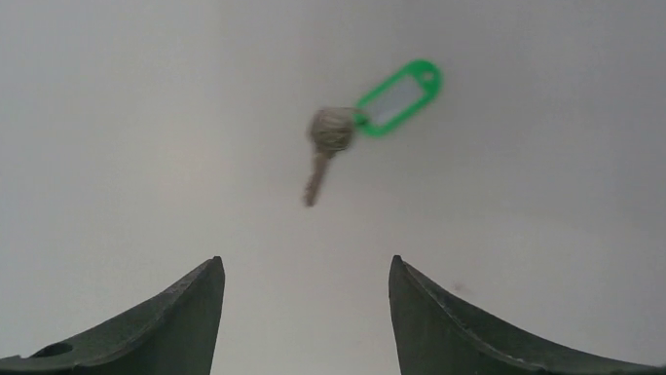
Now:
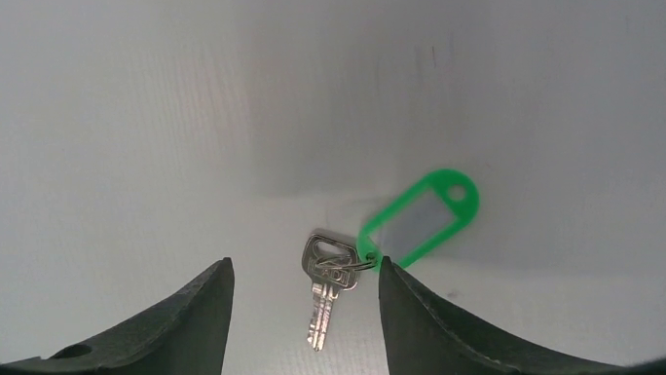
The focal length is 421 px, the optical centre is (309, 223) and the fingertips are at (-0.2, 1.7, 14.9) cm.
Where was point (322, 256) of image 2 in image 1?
[322, 126]
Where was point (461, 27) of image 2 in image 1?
out of view
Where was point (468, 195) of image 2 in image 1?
[435, 76]
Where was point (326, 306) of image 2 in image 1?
[321, 169]
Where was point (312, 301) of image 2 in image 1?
[308, 166]
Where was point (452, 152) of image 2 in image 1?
[427, 44]
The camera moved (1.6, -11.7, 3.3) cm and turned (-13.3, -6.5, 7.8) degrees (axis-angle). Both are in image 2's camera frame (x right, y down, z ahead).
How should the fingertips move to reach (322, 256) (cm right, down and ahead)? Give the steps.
Match in image 1: (322, 126)
Lens distortion: small
Corrected for the turn = (322, 126) rotated by (13.3, 6.5, -7.8) degrees = (352, 10)
Disparity in y = 10 - 256 = -246 px
Pixels from centre = 10 - 223 = -213 px
Depth = (focal length * move down - pixels from centre * move ahead) / disparity = (421 * (-11.7) - (-213) * 3.3) / (-246) = (-4925.7 - (-702.9)) / (-246) = -4222.8 / (-246) = 17.2 cm
Right of the camera = (x - centre x) * depth / focal length = (322 - 309) * 17.2 / 421 = 0.5 cm
Down from the camera = (y - centre y) * depth / focal length = (256 - 223) * 17.2 / 421 = 1.3 cm
From the fingertips = (right, down, depth) - fingertips = (0.5, 1.3, 17.2) - (-0.2, 1.7, 14.9) = (0.7, -0.4, 2.3) cm
Between the fingers? no
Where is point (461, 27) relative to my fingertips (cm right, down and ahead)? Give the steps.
Match in image 1: out of view, so can't triangulate
Depth by eye: about 13.2 cm
Right of the camera = (x - centre x) * depth / focal length = (461 - 309) * 13.2 / 421 = 4.8 cm
Down from the camera = (y - centre y) * depth / focal length = (27 - 223) * 13.2 / 421 = -6.1 cm
From the fingertips = (right, down, depth) - fingertips = (4.8, -6.1, 13.2) - (-0.2, 1.7, 14.9) = (5.0, -7.8, -1.7) cm
Between the fingers? no
